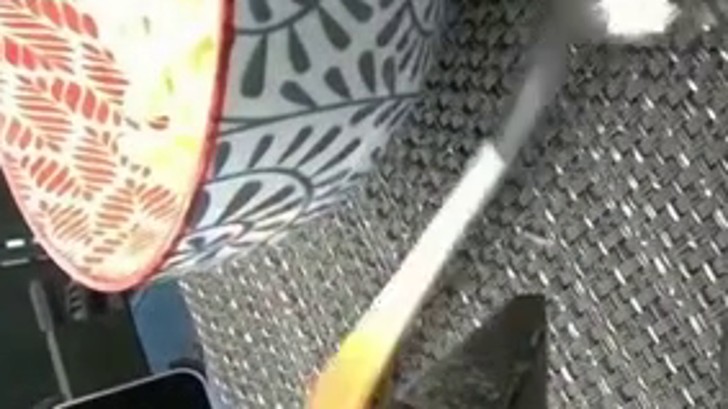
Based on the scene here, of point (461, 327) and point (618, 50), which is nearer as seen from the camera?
point (618, 50)

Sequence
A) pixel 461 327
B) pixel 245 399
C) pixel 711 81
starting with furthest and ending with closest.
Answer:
pixel 245 399 → pixel 461 327 → pixel 711 81

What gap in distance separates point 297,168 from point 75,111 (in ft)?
0.266

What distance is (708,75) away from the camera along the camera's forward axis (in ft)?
0.340

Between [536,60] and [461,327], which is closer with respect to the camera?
[536,60]

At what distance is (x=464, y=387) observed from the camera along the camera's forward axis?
7.6 cm

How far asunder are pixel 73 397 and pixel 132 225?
0.309 ft

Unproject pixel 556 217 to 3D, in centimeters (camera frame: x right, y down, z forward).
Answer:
(3.1, 0.2, 13.1)

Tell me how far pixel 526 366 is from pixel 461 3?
0.081m

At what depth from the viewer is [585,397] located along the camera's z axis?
13.2 centimetres

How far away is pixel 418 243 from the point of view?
16.1cm

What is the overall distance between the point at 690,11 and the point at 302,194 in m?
0.058

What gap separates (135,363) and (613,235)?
16.0 cm

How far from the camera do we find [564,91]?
126mm

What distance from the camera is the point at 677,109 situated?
0.356ft

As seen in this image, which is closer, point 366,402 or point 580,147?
point 580,147

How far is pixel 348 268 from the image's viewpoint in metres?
0.185

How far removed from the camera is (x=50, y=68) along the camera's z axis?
0.598 ft

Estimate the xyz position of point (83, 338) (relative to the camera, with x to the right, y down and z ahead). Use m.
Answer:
(-0.073, 0.036, 0.245)

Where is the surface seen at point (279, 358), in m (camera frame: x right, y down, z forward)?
(-0.020, 0.038, 0.217)

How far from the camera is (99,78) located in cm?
18.4

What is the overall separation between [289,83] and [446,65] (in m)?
0.053

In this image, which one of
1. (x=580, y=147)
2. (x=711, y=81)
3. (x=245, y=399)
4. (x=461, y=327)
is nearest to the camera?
(x=711, y=81)
